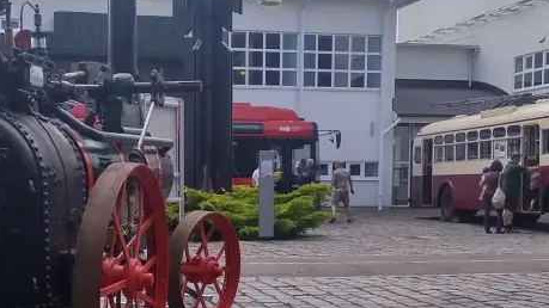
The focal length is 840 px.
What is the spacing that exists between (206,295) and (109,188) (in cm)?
403

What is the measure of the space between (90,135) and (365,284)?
187 inches

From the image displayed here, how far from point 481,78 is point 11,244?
28459 mm

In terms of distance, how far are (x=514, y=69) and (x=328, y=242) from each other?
55.5ft

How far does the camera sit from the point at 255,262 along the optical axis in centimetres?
1152

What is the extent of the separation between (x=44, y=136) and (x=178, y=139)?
493cm

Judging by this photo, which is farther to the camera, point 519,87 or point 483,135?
point 519,87

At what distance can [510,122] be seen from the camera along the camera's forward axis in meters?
19.3

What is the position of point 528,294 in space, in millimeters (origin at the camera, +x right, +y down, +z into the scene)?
(2614, 1455, 8856)

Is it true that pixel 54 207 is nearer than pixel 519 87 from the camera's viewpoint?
Yes

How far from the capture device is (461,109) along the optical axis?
95.4ft

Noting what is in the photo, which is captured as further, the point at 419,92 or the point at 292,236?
the point at 419,92

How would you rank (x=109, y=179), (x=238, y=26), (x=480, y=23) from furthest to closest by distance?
(x=480, y=23)
(x=238, y=26)
(x=109, y=179)

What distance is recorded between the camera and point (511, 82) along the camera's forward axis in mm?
29483

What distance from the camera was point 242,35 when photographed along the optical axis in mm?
25734

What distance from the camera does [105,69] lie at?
6373mm

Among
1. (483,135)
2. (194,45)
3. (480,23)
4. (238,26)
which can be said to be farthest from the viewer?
(480,23)

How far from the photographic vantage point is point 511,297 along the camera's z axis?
860 cm

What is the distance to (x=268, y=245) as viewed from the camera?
46.5ft

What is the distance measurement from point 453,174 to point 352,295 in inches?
538

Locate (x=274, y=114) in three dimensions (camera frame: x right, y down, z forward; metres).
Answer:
(-0.01, -1.09, 22.81)

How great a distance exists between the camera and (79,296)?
4207 millimetres

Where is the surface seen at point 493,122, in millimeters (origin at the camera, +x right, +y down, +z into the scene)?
(5110, -743, 20001)
